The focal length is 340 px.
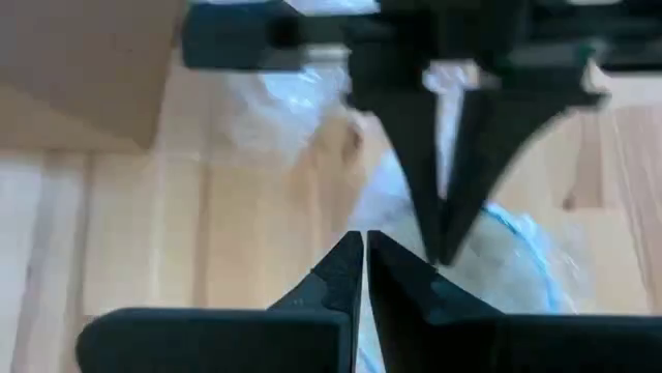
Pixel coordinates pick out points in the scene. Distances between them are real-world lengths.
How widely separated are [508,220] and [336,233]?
5.05 inches

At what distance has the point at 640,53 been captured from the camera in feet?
0.36

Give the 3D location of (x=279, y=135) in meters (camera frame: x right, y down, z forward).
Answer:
(-0.047, -0.047, 0.292)

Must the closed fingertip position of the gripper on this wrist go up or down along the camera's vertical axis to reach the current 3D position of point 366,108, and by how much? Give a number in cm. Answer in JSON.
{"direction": "up", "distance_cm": 4.9}

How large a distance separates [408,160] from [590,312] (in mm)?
194

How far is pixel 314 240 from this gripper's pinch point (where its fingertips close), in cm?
16.0

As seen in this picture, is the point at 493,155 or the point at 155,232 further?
the point at 155,232

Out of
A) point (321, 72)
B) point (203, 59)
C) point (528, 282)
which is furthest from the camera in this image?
point (321, 72)

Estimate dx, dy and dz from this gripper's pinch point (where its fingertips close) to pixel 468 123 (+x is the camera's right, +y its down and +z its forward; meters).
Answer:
(0.041, -0.044, 0.018)

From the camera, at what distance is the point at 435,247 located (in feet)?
0.47

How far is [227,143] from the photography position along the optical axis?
299mm

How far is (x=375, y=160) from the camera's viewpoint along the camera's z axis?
273 mm

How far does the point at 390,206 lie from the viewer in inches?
10.31

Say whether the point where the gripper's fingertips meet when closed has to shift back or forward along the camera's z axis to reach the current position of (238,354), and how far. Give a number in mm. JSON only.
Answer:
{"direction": "back", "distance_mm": 73}

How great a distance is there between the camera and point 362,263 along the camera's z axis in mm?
84

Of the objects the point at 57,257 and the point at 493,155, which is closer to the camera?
the point at 493,155

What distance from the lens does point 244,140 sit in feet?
0.97

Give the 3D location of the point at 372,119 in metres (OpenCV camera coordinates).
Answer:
(0.033, -0.059, 0.281)

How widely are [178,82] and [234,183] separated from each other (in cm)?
12.2

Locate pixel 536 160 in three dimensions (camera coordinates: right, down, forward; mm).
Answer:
(153, -22, 252)

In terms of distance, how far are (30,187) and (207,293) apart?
22.2cm

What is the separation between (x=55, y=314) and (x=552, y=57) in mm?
395

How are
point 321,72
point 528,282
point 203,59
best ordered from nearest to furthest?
point 203,59
point 528,282
point 321,72

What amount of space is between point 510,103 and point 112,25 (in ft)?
0.85

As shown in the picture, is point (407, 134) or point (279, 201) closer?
point (407, 134)

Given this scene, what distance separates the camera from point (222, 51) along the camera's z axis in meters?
0.12

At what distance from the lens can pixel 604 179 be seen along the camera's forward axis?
0.789ft
